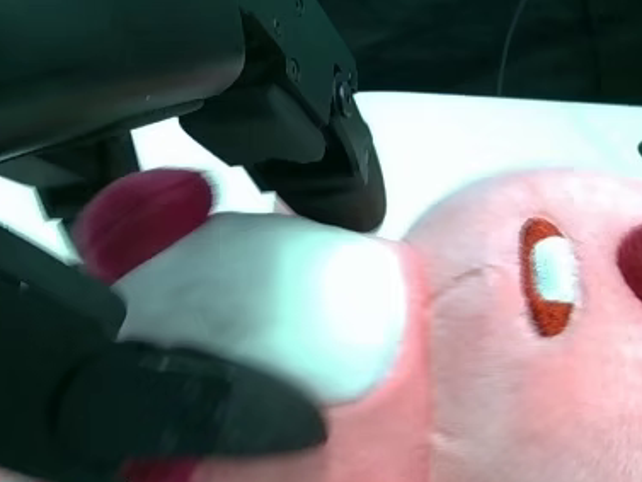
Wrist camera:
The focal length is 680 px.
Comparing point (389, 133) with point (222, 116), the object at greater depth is point (389, 133).
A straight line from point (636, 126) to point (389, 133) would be 8 in long.
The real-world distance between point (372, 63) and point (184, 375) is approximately 30 in.
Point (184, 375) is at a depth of 4 in.
